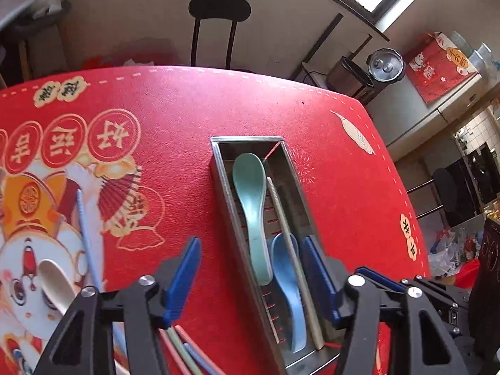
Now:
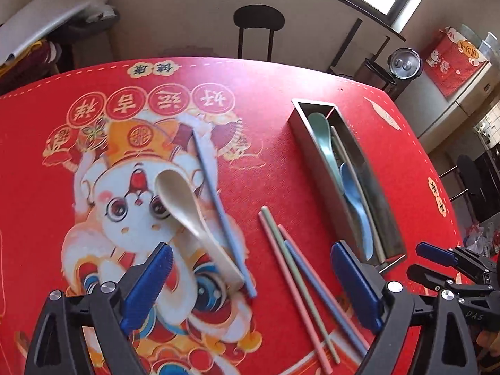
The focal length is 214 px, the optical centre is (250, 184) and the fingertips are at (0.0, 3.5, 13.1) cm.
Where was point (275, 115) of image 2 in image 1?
[192, 157]
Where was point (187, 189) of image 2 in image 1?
[66, 284]
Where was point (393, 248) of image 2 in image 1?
[334, 330]
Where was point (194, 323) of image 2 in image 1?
out of view
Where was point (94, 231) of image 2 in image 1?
[7, 311]
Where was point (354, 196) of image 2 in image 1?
[287, 278]
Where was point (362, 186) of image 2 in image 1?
[302, 258]
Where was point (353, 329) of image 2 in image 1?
out of view
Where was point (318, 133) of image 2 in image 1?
[246, 186]
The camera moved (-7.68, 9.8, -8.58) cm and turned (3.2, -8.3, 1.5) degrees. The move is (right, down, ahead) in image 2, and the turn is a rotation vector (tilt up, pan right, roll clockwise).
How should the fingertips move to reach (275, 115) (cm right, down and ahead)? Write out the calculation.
In image 1: (192, 157)
Lens distortion: small
With the camera's turn undone = (192, 157) rotated by (-3.2, 8.3, -1.5) degrees = (224, 171)
Disparity in y = 171 - 115 = 56 px
Pixels from centre = 171 - 184 = -13 px
Depth = (focal length · move down - pixels from centre · move ahead) / disparity = (214 · 9.8 - (-13) · (-8.58)) / 56 = (2097.2 - 111.54) / 56 = 1985.66 / 56 = 35.5 cm
Right of the camera ≈ 4.3 cm
Down from the camera ≈ -11.9 cm
From the fingertips = (right, down, depth) - fingertips = (4.3, -11.9, 35.5) - (0.0, 3.5, 13.1) = (4.3, -15.4, 22.4) cm
Between the fingers? no
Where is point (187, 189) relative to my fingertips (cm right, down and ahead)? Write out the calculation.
In image 1: (66, 284)
Lens distortion: too large to triangulate
Estimated depth ≈ 22.6 cm
Right of the camera ≈ -6.8 cm
Down from the camera ≈ 0.6 cm
From the fingertips = (right, down, depth) - fingertips = (-6.8, 0.6, 22.6) - (0.0, 3.5, 13.1) = (-6.8, -2.9, 9.5) cm
Between the fingers? no
